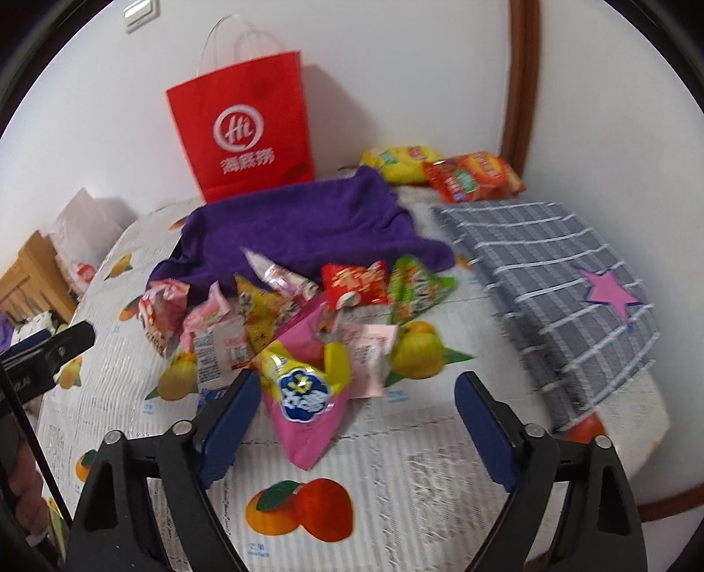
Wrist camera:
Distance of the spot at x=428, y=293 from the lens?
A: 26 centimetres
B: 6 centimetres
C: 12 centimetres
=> A: 26 centimetres
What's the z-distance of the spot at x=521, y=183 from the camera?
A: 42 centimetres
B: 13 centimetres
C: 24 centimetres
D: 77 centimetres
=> A: 42 centimetres
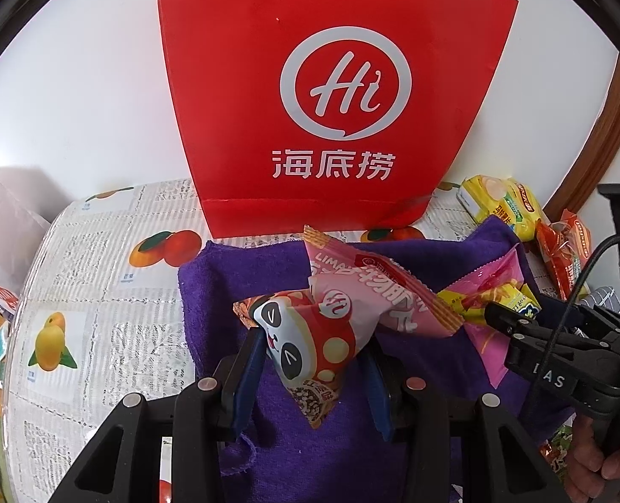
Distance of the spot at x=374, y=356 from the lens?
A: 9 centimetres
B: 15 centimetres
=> A: 9 centimetres
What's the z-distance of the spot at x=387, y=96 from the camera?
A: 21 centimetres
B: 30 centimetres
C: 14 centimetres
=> C: 14 centimetres
